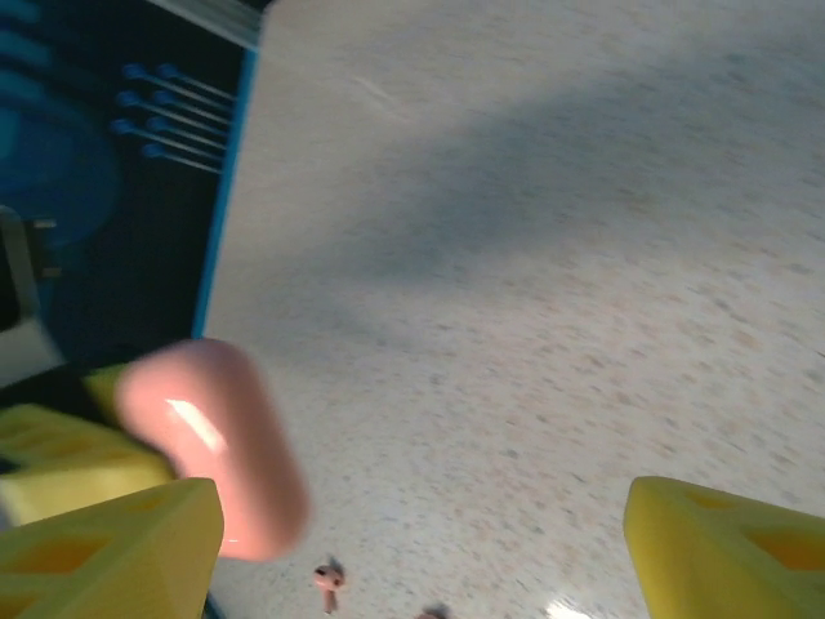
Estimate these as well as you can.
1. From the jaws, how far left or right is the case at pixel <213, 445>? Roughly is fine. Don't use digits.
left by five centimetres
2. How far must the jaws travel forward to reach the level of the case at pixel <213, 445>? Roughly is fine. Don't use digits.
two centimetres
